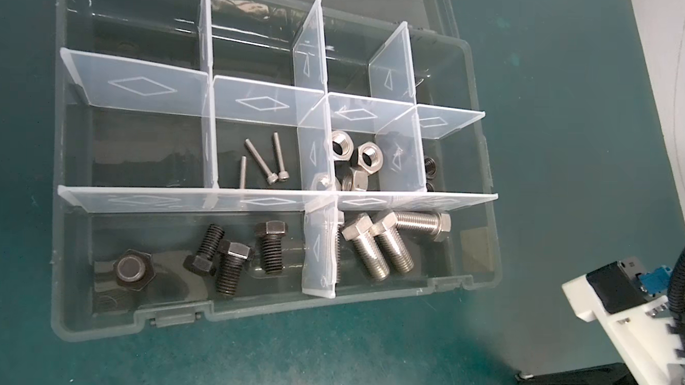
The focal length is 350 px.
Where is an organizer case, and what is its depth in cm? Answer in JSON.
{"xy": [63, 254], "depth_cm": 16.6}
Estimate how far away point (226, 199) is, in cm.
20.5
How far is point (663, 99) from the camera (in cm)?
55.6
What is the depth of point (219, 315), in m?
0.188
